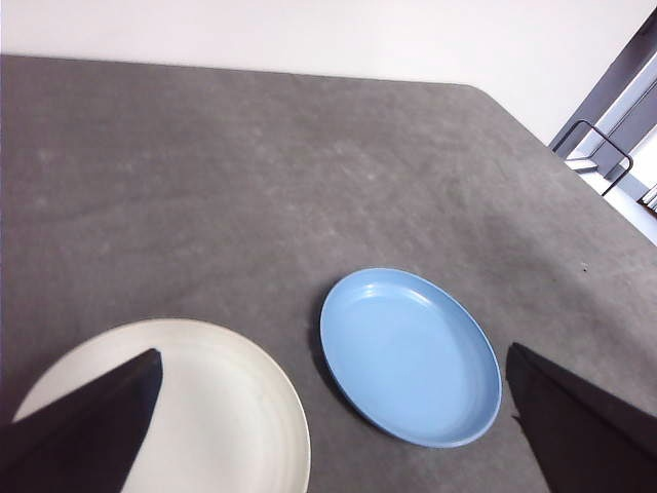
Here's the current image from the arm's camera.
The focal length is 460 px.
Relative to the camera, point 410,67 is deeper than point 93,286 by 0.578 m.
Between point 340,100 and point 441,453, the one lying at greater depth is point 340,100.
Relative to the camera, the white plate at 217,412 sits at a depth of 0.378 m.
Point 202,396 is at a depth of 0.383 m.
